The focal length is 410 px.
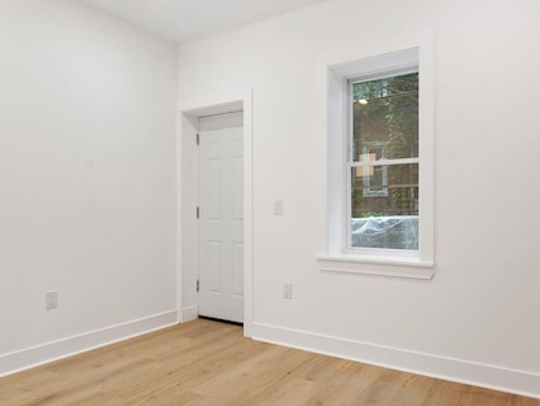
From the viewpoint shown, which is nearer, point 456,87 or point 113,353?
point 456,87

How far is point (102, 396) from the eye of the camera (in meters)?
2.45

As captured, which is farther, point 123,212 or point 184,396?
point 123,212

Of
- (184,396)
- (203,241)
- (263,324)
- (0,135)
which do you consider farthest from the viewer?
(203,241)

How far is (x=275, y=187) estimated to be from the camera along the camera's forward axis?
3.41m

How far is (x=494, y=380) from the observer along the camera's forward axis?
2374 mm

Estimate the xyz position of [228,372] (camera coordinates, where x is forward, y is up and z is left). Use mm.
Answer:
(2739, -1131, 270)

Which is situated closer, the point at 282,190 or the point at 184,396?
the point at 184,396

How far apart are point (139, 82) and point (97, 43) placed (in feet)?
1.45

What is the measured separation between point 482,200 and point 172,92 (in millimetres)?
2950

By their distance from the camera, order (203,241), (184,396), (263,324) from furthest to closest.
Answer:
(203,241), (263,324), (184,396)

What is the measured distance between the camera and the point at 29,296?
9.77 ft

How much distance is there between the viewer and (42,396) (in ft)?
8.12

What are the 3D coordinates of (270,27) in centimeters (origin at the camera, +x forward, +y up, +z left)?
(346, 146, -1)

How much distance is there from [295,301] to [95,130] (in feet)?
6.94

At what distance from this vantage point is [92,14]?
3408mm

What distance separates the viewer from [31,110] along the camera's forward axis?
9.89ft

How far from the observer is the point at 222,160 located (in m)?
4.04

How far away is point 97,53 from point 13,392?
250 centimetres

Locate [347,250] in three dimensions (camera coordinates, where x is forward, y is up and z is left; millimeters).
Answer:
(3227, -383, -625)

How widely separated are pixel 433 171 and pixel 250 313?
1.90 meters

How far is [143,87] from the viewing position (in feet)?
12.4

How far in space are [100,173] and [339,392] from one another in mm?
2475
